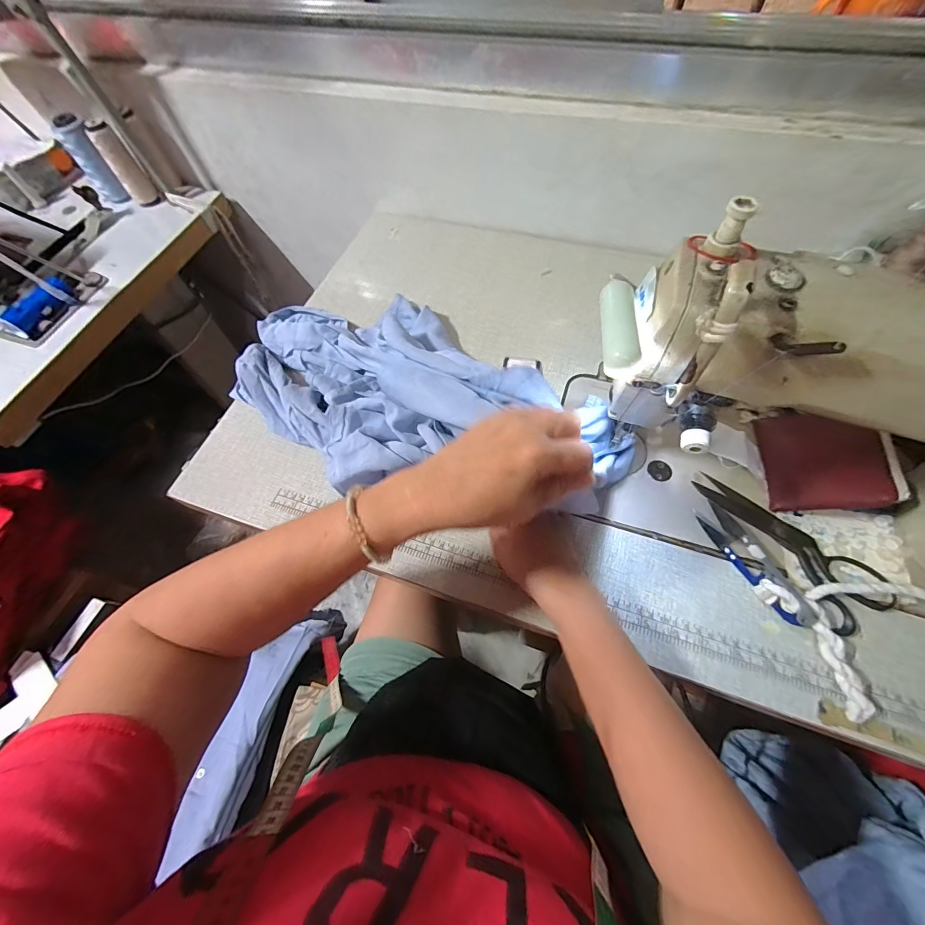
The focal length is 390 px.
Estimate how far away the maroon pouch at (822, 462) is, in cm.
37.6
